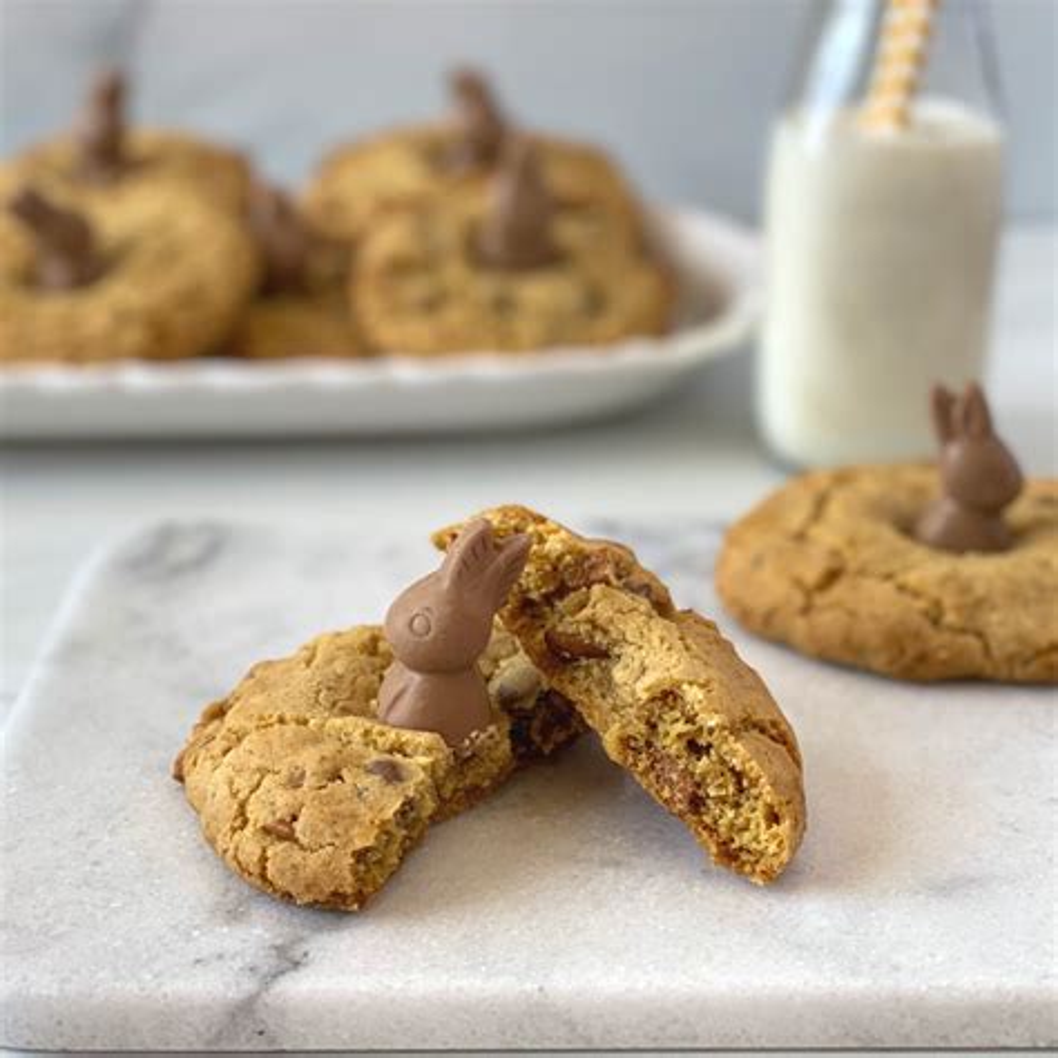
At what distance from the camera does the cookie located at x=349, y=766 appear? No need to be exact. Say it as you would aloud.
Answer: Fifty-three centimetres
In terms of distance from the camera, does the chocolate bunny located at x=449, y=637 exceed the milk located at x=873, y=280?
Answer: No
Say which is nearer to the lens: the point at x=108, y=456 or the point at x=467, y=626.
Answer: The point at x=467, y=626
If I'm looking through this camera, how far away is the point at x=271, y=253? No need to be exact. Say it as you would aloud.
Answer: Eighty-two centimetres
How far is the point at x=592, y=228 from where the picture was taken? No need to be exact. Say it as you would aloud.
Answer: Eighty-four centimetres
